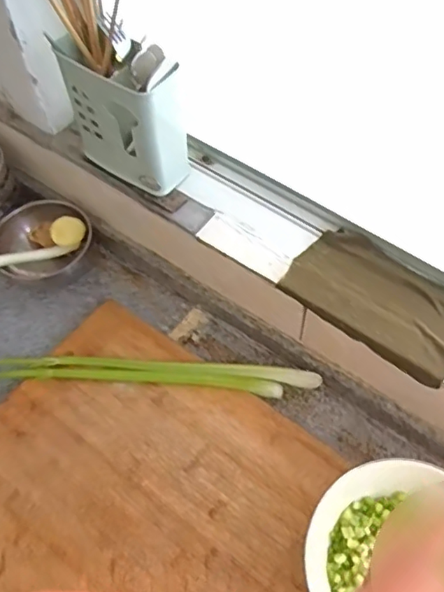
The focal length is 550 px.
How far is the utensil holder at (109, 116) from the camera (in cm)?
67.7
